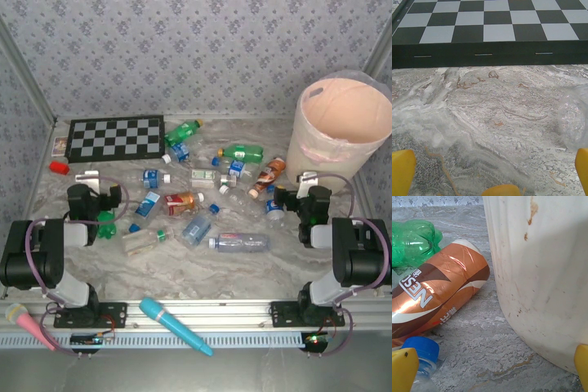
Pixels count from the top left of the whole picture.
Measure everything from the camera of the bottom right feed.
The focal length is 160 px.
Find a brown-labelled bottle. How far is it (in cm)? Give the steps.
Pixel: (432, 298)
Endpoints: (402, 278), (437, 325)
Size in pixels = sqrt((437 - 402)^2 + (325 - 278)^2) = 59 px
Actual size ≈ 5.1 cm
Distance from the camera = focal length * actual size / size in pixels = 160 * 5.1 / 59 = 13.8 cm
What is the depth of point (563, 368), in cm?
13.7
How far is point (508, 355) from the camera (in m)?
0.150
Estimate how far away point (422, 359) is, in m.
0.122
